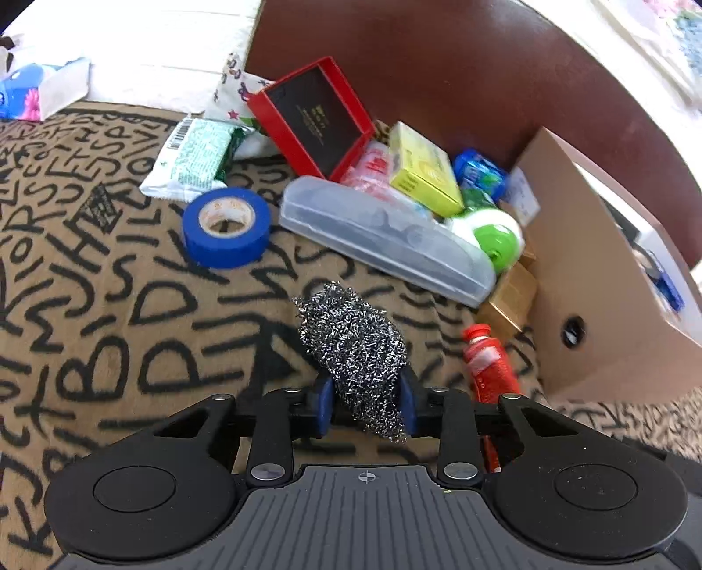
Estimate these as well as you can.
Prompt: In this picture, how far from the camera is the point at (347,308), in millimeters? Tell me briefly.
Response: The range from the camera to the point at (347,308) is 146 mm.

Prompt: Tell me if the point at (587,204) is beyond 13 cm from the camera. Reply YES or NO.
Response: YES

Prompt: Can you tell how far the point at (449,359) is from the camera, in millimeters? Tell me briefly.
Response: Relative to the camera, the point at (449,359) sits at a depth of 207 mm.

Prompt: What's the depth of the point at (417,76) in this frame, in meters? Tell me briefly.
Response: Measured from the camera, the point at (417,76) is 0.285 m away.

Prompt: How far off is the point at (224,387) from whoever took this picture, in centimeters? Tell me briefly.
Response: The distance from the camera to the point at (224,387) is 14.7 cm.

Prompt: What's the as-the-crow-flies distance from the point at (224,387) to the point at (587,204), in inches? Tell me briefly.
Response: A string stretched from the point at (224,387) to the point at (587,204) would measure 11.5 in.

